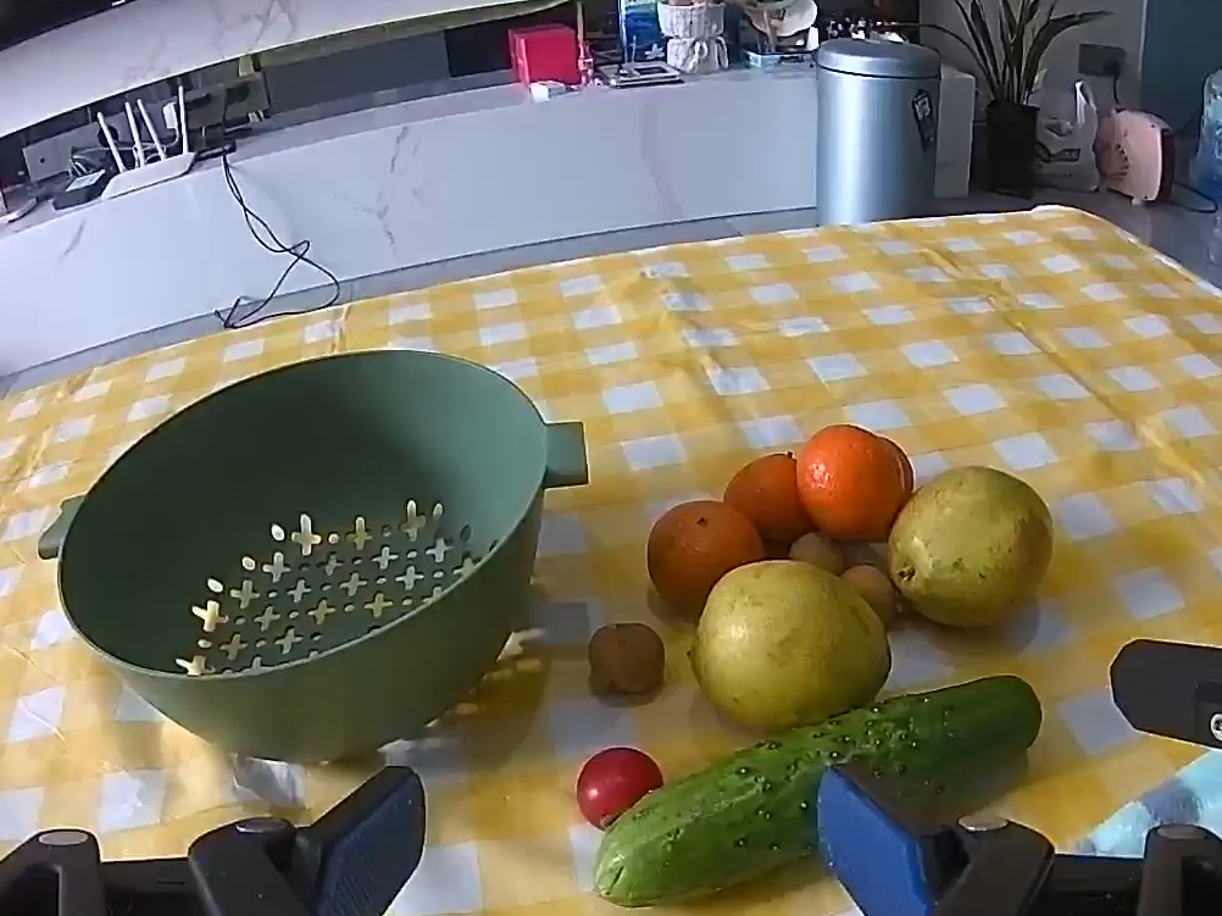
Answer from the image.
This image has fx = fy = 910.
Is the width of the pale green-yellow fruit at pixel x=788, y=645 above 10 cm?
=> No.
For this image, determine the depth of the yellow checked cloth.
=> 42.3 cm.
What distance is the bumpy cucumber from the camera at?
=> 25.4 cm.
Could you work out the distance between the yellow checked cloth at pixel x=1201, y=464 and the pale green-yellow fruit at pixel x=788, y=645?
=> 31.1 cm.
